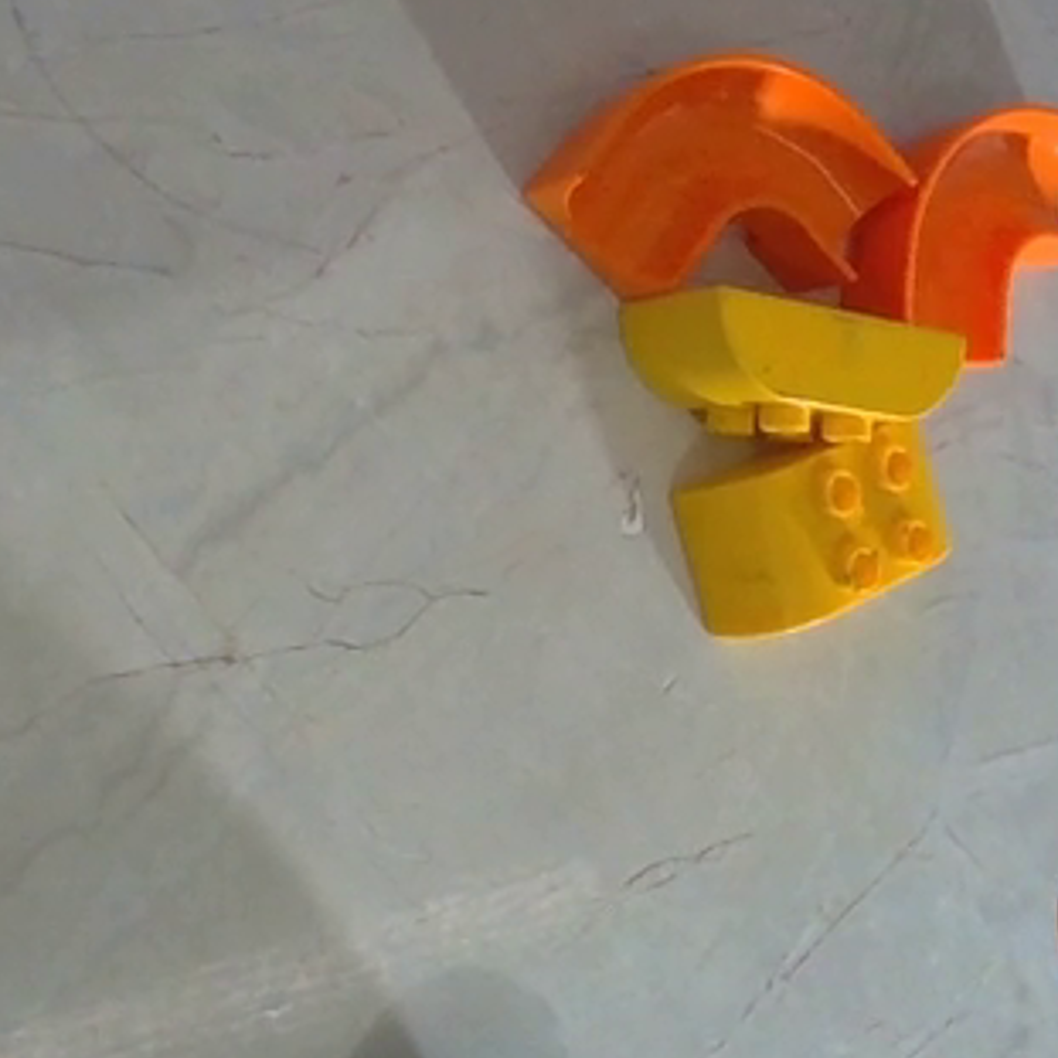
(1) Calling sorted(objects, key=lambda o: o.y) on pixel coordinates with y pointing down, which is last, the yellow lego at (x=804, y=532) or the glossy curved orange arch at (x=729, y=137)?
Solution: The yellow lego
(2) In an upside-down mirrored copy of this picture, flipped only top to bottom, which half holds the glossy curved orange arch: left or right?
Solution: Right
